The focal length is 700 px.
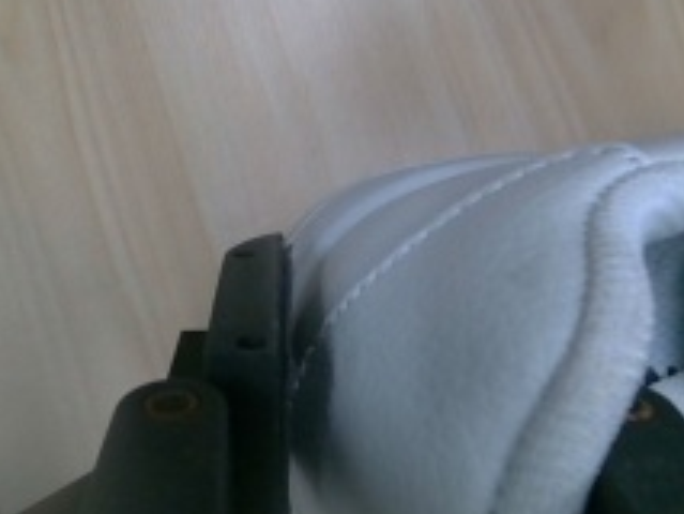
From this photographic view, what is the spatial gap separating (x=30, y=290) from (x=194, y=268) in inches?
1.82

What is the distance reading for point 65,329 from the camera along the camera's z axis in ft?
0.627

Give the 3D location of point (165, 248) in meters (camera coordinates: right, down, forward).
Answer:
(-0.051, -0.002, 0.197)

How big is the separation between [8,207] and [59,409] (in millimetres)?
59

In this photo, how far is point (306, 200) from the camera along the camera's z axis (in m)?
0.204

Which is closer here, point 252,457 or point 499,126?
point 252,457

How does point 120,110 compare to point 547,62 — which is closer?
point 120,110

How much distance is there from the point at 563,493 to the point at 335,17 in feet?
0.567

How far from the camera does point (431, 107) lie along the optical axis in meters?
0.212

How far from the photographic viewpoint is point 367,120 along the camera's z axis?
0.209m

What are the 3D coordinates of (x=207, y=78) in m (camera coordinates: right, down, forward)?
(-0.040, -0.052, 0.201)

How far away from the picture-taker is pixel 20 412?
18.8 centimetres

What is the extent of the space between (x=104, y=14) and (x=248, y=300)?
0.144 metres

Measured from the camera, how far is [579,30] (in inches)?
8.71

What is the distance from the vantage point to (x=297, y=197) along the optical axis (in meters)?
0.204

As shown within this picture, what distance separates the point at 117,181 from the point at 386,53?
0.088 metres

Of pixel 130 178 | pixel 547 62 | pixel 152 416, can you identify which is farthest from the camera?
pixel 547 62

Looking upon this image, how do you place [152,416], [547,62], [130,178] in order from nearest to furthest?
[152,416] → [130,178] → [547,62]

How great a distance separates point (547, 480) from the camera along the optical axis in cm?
6.5

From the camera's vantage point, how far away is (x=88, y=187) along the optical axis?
0.637 feet

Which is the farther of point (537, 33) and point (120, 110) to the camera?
point (537, 33)

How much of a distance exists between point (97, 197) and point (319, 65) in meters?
0.075

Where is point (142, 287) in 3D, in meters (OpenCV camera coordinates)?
(-0.057, 0.009, 0.195)
